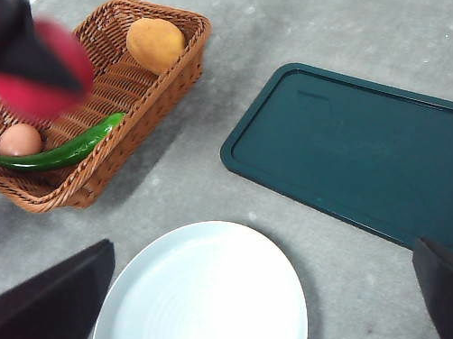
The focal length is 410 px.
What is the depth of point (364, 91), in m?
0.452
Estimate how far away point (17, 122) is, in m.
0.500
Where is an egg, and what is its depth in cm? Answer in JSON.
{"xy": [20, 139], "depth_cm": 47.1}
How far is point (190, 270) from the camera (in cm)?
37.8
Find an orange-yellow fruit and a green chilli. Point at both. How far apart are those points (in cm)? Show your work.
Orange-yellow fruit: at (155, 43), depth ≈ 48.4 cm
Green chilli: at (58, 151), depth ≈ 45.9 cm
Offset in the image plane ≈ 16.5 cm
Depth offset = 48.4 - 45.9 = 2.5 cm
Total distance = √(offset in the image plane² + depth offset²) = √(16.5² + 2.5²) = 16.7 cm
